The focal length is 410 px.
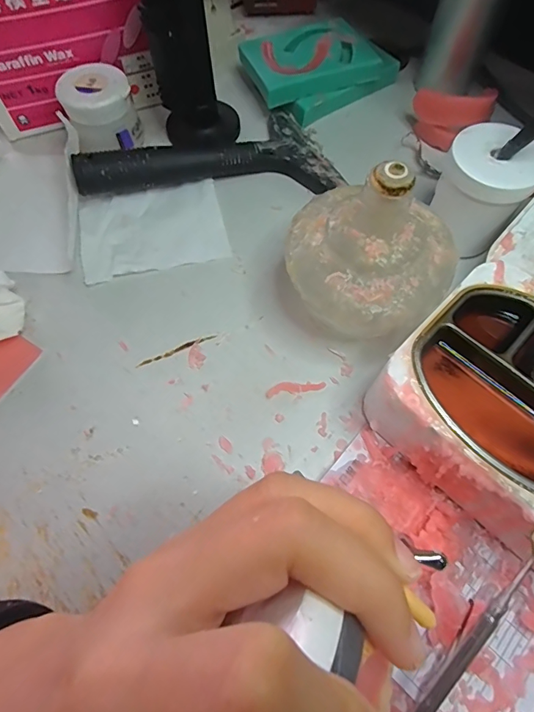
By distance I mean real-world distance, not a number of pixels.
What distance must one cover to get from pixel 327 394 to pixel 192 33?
0.822ft

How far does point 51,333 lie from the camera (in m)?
0.268

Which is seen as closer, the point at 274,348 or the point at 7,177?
the point at 274,348

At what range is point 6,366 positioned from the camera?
25.4 cm

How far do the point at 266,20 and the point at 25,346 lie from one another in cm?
39.4

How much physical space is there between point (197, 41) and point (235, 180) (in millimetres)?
90

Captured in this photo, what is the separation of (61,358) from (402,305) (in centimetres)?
20.8

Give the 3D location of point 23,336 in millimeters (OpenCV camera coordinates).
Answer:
(-155, -12, 263)

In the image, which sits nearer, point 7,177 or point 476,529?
point 476,529

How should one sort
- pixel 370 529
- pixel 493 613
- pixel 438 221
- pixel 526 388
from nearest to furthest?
pixel 370 529, pixel 493 613, pixel 526 388, pixel 438 221

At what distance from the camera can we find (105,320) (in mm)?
273

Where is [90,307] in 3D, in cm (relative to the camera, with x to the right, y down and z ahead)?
(-11.8, -3.3, 27.6)

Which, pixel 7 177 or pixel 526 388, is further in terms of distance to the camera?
pixel 7 177

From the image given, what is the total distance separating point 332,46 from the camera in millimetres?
335

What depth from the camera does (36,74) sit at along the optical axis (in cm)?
30.1

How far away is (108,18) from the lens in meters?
0.287

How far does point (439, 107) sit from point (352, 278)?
0.662 ft

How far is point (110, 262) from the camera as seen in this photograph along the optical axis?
0.288 metres

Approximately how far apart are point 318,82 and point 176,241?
172 millimetres

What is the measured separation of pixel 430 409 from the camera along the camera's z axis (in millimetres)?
189

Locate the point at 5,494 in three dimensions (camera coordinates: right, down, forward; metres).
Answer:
(-0.143, 0.076, 0.225)

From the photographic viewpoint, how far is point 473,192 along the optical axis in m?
0.242

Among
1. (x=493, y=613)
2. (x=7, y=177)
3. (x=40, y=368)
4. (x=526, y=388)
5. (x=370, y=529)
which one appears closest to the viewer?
(x=370, y=529)
